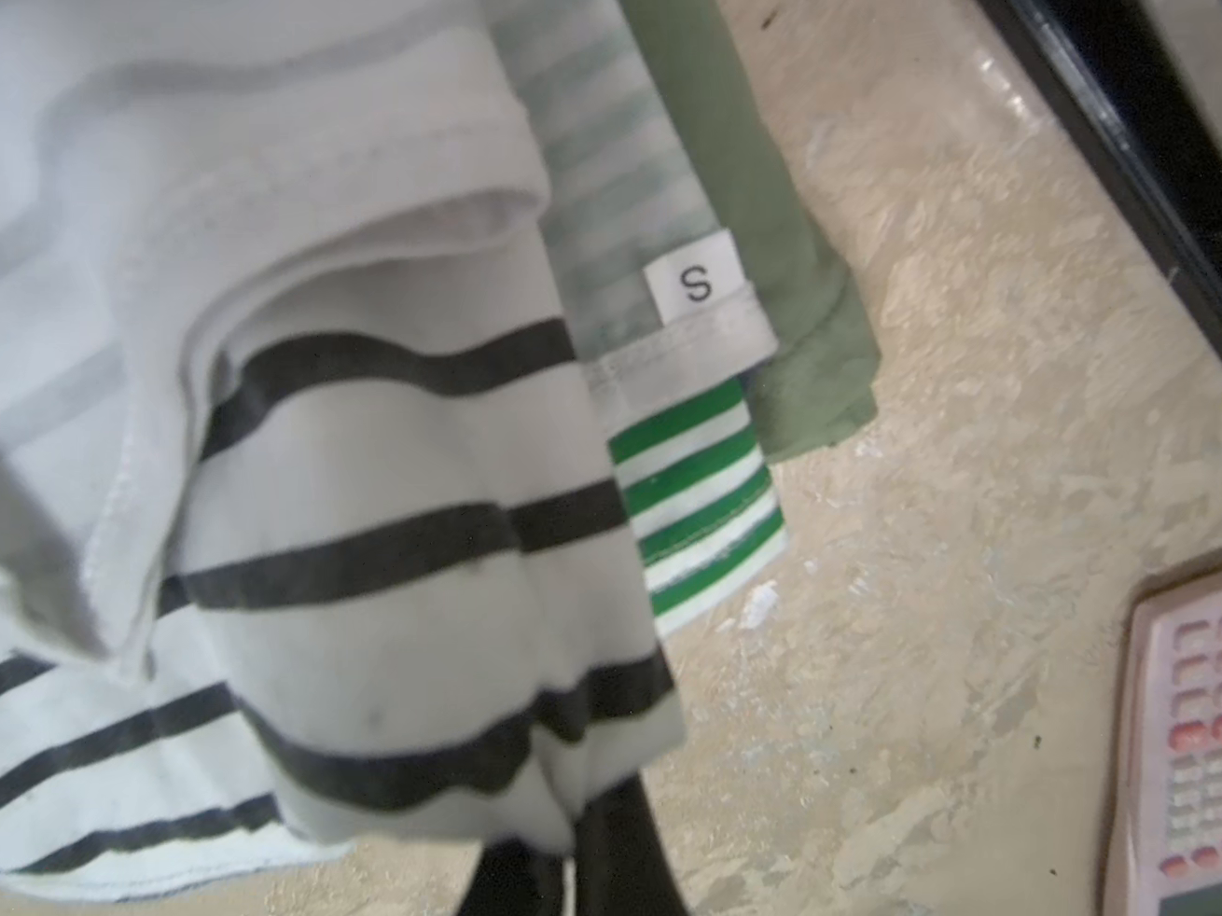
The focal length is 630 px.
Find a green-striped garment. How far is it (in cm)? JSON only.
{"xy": [692, 472], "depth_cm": 11.8}
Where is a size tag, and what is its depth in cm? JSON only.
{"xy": [699, 273], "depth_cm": 10.2}
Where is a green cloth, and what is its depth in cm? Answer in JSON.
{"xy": [811, 398], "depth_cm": 13.4}
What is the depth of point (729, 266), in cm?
10.2
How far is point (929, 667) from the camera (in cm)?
19.3
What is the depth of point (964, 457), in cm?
17.1
